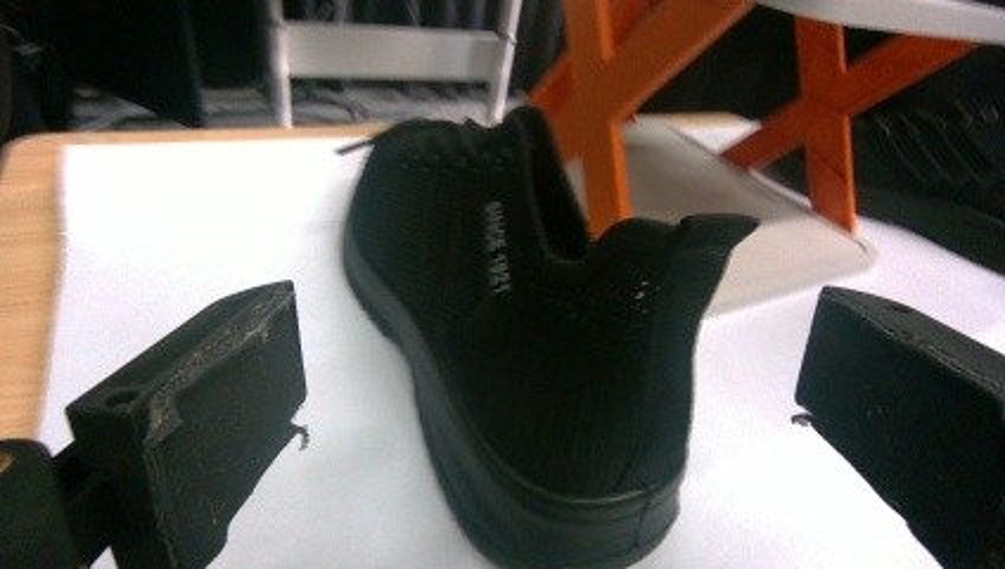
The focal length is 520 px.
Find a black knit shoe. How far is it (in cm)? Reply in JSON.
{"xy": [539, 321], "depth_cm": 16.8}
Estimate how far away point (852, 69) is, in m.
0.39
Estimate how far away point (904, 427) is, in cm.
7.4
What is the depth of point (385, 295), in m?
0.23
